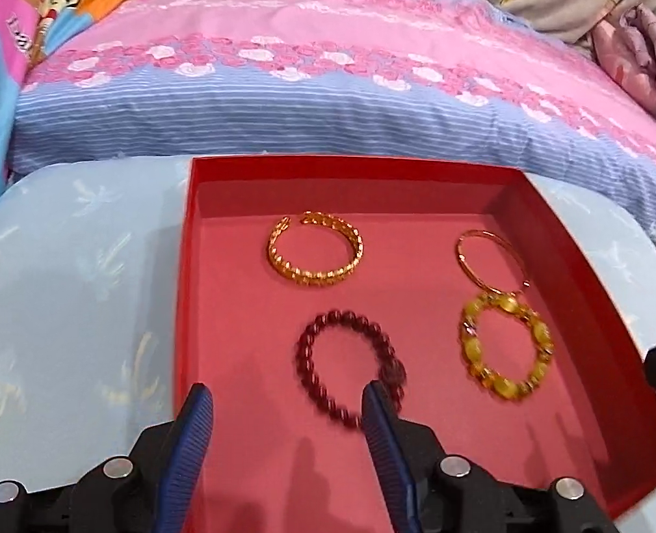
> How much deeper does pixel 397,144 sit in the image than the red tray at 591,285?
160 millimetres.
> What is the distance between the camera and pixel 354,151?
379 millimetres.
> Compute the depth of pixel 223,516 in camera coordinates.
143 millimetres.
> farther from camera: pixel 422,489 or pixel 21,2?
Pixel 21,2.
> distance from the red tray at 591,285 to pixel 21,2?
612 millimetres.
